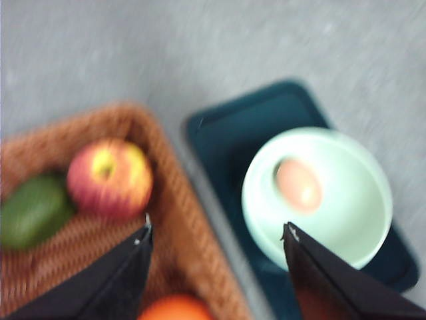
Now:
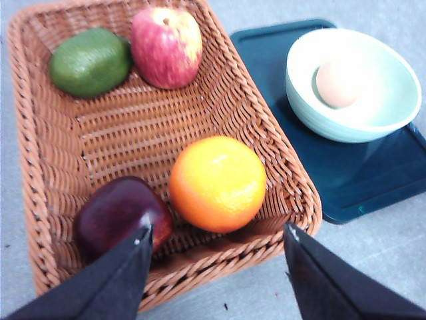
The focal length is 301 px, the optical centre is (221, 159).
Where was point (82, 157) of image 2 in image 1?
hidden
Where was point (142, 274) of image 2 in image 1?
on the gripper
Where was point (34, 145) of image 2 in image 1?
out of view
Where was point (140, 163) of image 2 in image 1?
hidden
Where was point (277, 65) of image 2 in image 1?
[241, 154]
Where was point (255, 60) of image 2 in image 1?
[217, 151]
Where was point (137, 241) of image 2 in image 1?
on the gripper
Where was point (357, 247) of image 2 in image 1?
out of view
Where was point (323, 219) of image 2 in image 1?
out of view
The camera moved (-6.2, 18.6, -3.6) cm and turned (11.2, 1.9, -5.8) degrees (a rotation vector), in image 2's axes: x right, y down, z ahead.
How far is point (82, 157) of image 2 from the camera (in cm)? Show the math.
In image 1: hidden, so can't triangulate
Depth by eye ≈ 28.0 cm
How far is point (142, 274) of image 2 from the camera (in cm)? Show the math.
In image 1: it moves with the camera, so can't triangulate
Depth by eye ≈ 10.9 cm
